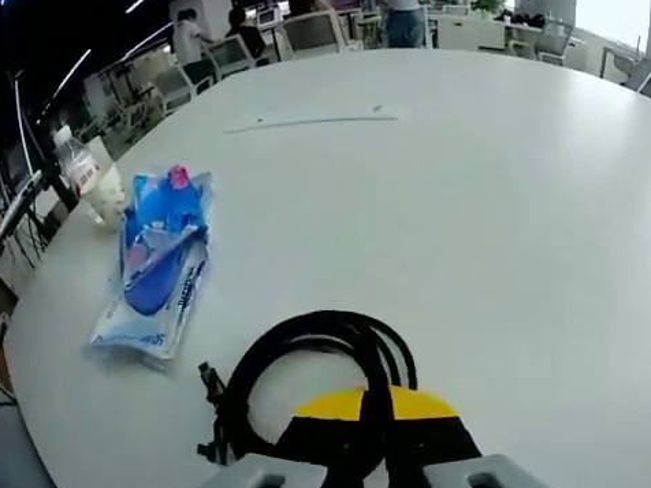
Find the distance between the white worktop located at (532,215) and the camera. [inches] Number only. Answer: 7.6
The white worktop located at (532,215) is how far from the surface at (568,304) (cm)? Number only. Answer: 8.6
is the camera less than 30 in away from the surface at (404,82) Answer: yes
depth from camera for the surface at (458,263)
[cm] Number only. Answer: 18.0
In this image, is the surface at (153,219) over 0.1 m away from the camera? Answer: yes
